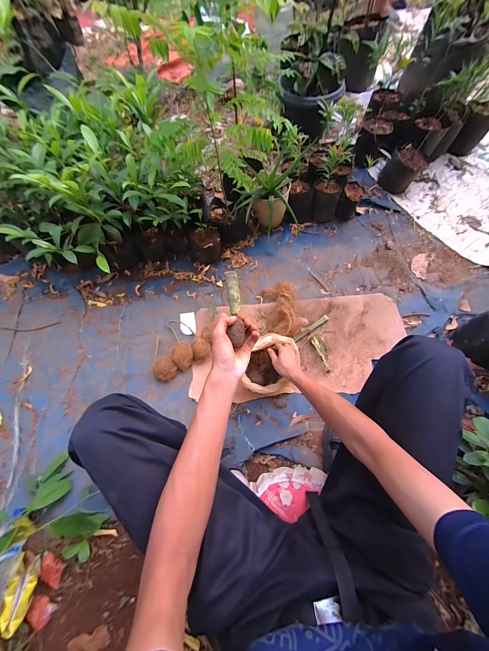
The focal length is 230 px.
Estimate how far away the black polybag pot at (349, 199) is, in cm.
107.5
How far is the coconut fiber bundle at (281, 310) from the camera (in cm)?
92.6
